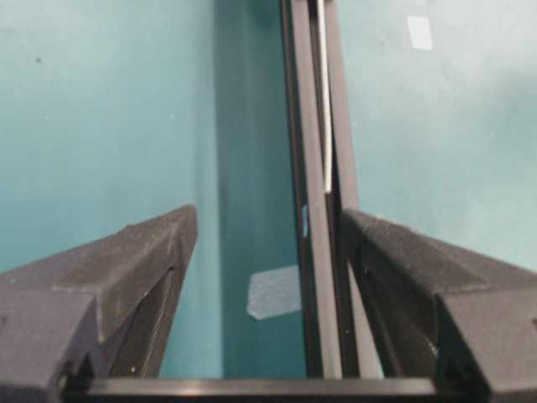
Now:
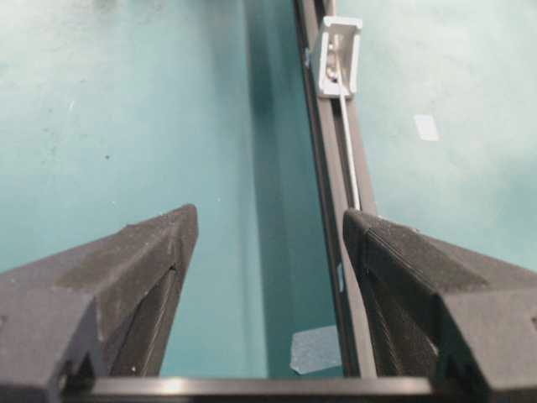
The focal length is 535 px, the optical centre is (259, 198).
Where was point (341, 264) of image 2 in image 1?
[306, 205]
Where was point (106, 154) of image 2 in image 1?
[37, 57]
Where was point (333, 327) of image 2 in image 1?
[294, 267]
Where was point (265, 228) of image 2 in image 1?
[225, 153]
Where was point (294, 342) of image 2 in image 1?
[253, 283]
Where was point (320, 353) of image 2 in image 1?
[281, 297]
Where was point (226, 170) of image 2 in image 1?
[182, 80]
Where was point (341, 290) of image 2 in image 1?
[304, 236]
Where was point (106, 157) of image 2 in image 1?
[38, 60]
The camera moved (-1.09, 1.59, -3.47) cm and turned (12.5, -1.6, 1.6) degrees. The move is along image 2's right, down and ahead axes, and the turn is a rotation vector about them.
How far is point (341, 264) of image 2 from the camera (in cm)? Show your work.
Match in image 1: (306, 205)
Lens distortion: small
With the camera's turn undone = (306, 205) rotated by (-12.5, 1.6, -1.6) degrees = (324, 323)
Disparity in y = 323 - 264 = 59 px
Pixels from centre = 323 - 198 = 125 px
Depth = (focal length * move down - pixels from centre * move ahead) / disparity = (535 * 1.59 - 125 * (-3.47)) / 59 = (850.65 - (-433.75)) / 59 = 1284.4 / 59 = 21.8 cm
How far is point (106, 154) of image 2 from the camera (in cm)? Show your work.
Match in image 1: (37, 57)
Lens distortion: small
With the camera's turn undone = (37, 57) rotated by (-12.5, 1.6, -1.6) degrees = (59, 183)
Disparity in x = 59 - 106 = -47 px
Pixels from centre = 59 - 259 = -200 px
Depth = (focal length * move right - pixels from centre * move ahead) / disparity = (535 * (-1.09) - (-200) * (-3.47)) / (-47) = (-583.15 - 694) / (-47) = -1277.15 / (-47) = 27.2 cm
